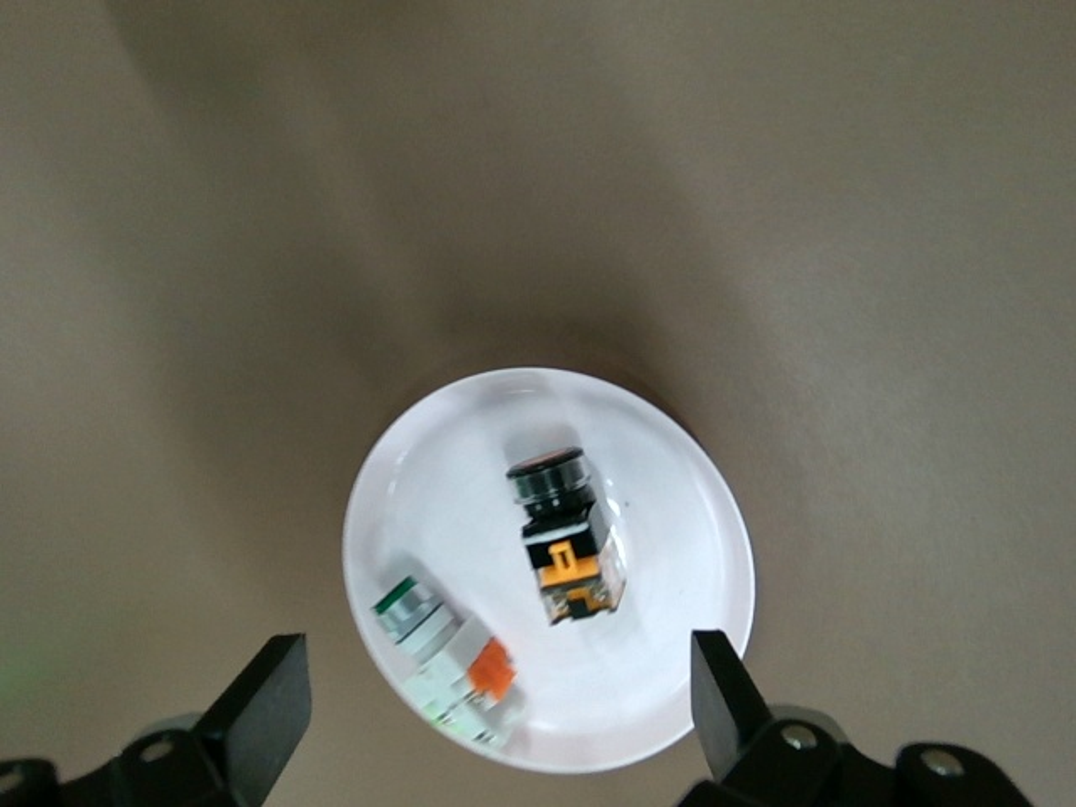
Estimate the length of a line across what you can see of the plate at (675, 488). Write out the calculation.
Real span ~ 17.2 cm
Opposite edges: (433, 727), (658, 411)
Span in pixels = sqrt((658 - 433)**2 + (727 - 411)**2) = 388 px
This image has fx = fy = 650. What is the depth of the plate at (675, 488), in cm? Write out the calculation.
Distance from the camera = focal length * real span / span in pixels = 650 * 17.2 / 388 = 28.8 cm
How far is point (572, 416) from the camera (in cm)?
27.8
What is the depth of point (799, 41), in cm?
24.8
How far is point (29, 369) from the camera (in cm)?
35.9
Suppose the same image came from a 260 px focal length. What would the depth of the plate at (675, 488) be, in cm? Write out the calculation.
Distance from the camera = focal length * real span / span in pixels = 260 * 17.2 / 388 = 11.5 cm
